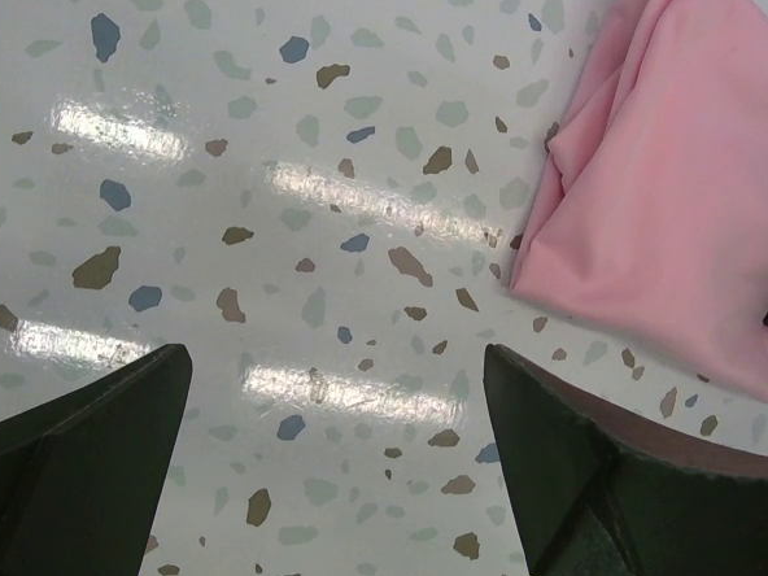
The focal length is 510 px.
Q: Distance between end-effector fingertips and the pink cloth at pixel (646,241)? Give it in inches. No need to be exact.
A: 9 inches
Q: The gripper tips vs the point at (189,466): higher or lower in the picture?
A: higher
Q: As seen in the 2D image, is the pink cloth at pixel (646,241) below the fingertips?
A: no
